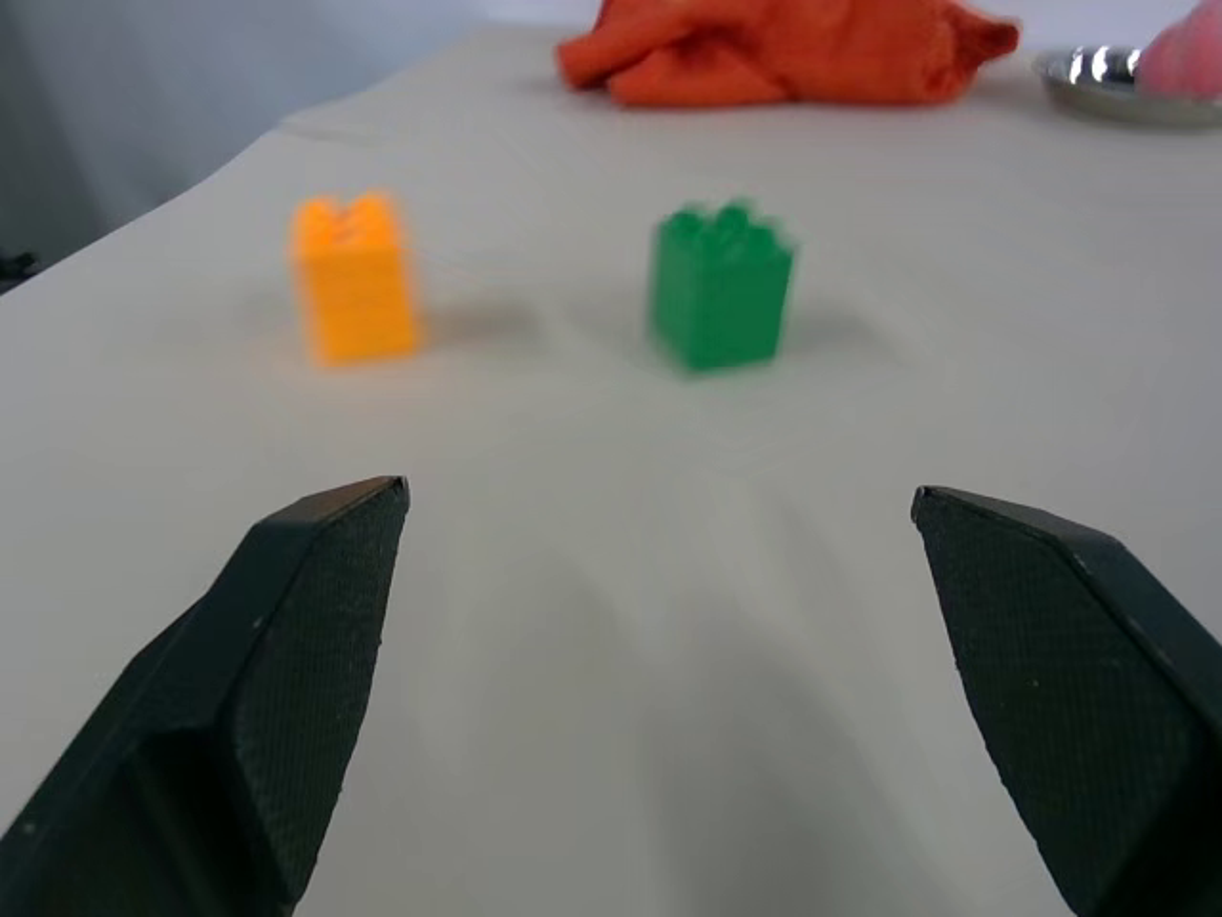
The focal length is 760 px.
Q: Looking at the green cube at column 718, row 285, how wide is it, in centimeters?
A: ~4.1 cm.
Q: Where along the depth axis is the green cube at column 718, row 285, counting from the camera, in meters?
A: ~0.204 m.
